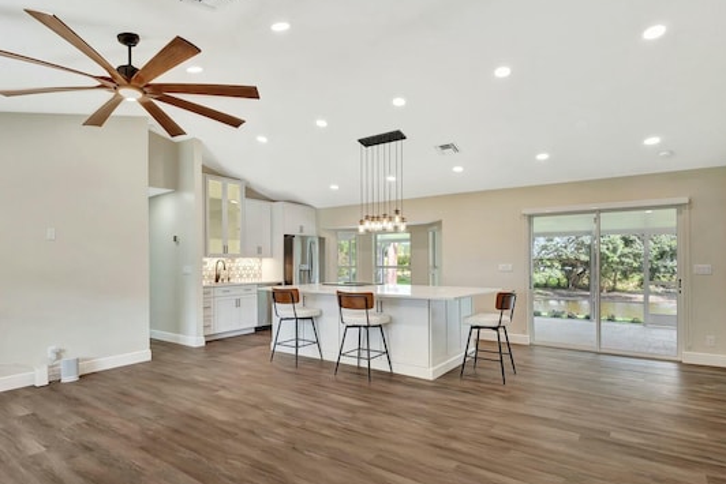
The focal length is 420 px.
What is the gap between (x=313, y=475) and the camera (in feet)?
8.13

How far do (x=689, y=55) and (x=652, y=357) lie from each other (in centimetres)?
375

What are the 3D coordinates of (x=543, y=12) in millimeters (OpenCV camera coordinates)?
(1267, -1613, 3045)

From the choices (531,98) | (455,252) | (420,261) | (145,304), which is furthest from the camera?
(420,261)

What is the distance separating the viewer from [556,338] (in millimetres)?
6268

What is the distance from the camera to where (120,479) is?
2415 millimetres

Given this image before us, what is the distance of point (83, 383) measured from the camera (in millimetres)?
4302

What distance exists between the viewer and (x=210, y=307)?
651 centimetres

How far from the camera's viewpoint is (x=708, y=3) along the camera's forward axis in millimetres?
2962

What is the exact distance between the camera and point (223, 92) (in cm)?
278

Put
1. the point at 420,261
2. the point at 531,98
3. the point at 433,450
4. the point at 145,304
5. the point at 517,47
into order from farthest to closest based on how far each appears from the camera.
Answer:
the point at 420,261, the point at 145,304, the point at 531,98, the point at 517,47, the point at 433,450

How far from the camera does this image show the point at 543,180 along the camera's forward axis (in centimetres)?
612

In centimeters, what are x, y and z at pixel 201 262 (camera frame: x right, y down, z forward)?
(-241, 31, 617)

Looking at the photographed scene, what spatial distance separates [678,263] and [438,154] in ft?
10.8

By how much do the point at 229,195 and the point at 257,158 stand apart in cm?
93

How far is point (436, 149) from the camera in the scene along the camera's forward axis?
555cm

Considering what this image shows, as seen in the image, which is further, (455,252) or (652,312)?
(455,252)

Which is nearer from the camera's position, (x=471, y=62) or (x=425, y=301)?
(x=471, y=62)

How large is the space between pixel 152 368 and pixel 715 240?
6.89 m

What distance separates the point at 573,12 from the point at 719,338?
4433 millimetres

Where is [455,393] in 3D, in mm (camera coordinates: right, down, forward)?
(873, 1451, 4031)

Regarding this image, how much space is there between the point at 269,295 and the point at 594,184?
5.41 metres
